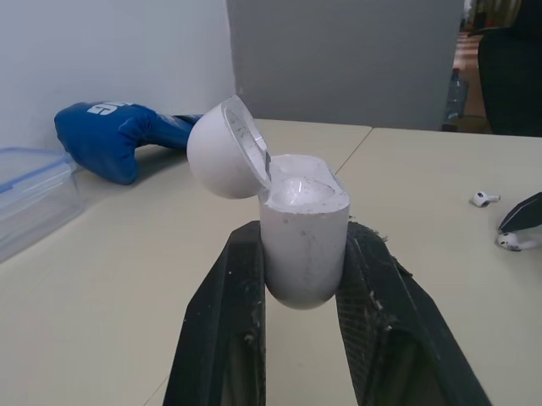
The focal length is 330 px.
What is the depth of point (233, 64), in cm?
90.5
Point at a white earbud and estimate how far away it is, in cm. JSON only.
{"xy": [480, 199], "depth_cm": 36.9}
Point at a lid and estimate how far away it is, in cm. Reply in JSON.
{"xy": [226, 150], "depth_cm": 6.8}
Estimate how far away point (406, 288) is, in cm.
6.4
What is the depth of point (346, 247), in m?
0.077
